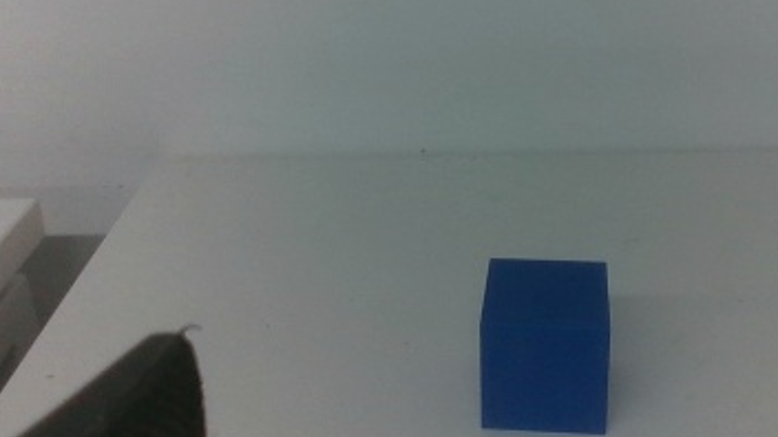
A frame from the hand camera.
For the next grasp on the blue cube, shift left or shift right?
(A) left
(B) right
(B)
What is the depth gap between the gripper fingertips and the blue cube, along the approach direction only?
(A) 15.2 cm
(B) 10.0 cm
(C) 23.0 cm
(C)
